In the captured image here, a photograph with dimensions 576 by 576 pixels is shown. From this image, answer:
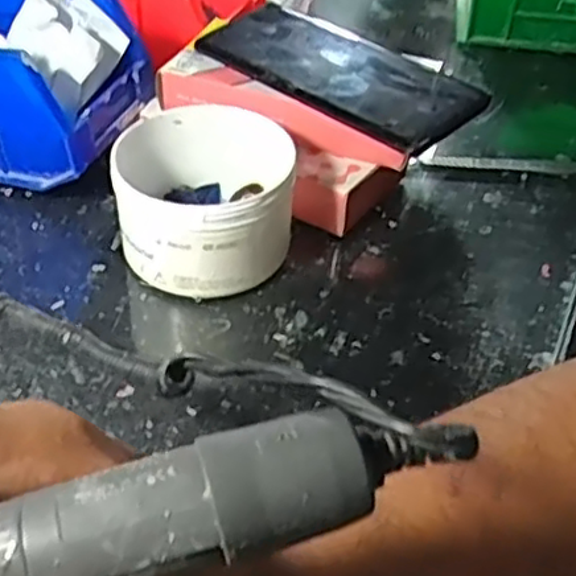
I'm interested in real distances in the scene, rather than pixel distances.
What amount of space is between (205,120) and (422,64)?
0.429 ft

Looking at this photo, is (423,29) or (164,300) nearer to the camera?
(164,300)

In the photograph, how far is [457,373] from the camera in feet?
1.25

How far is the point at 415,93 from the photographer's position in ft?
1.43

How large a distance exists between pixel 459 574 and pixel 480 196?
27.9 centimetres

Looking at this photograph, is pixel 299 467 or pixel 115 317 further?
pixel 115 317

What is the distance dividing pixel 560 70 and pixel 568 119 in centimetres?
4.4

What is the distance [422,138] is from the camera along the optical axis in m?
0.40

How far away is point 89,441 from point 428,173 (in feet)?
1.15

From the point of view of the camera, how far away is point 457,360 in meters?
0.39

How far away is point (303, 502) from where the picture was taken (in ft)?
0.55

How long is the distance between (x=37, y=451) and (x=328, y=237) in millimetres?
287

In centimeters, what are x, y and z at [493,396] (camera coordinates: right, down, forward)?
(7.4, 3.9, 29.6)

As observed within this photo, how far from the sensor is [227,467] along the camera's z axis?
0.17m

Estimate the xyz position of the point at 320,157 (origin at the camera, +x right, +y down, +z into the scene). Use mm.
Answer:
(18, -74, 453)

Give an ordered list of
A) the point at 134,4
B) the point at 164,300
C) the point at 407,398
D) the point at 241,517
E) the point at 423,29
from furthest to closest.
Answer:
the point at 423,29, the point at 134,4, the point at 164,300, the point at 407,398, the point at 241,517

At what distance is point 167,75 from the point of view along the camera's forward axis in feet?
1.52

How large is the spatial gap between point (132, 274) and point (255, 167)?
0.299ft

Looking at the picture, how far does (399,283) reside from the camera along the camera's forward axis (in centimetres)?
42.0

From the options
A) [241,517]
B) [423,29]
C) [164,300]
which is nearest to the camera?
[241,517]

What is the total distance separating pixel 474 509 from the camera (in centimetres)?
25.0

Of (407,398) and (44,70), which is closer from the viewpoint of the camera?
(407,398)

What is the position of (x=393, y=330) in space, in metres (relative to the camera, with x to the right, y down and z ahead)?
(0.051, 0.021, 0.397)
